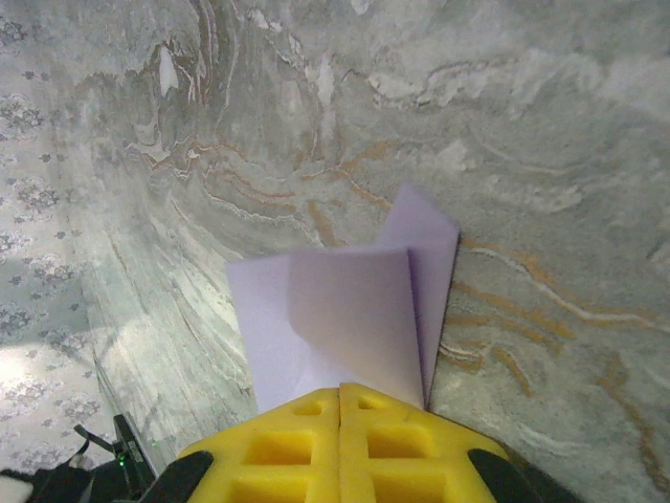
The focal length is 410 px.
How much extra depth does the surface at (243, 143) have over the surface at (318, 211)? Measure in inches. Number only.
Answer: 0.9
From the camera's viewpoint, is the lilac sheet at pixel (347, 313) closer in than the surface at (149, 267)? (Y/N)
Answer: Y
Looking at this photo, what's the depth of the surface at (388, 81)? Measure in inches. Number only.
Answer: 2.8
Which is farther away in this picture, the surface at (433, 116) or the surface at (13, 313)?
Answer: surface at (13, 313)
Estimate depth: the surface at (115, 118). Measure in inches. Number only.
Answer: 9.6
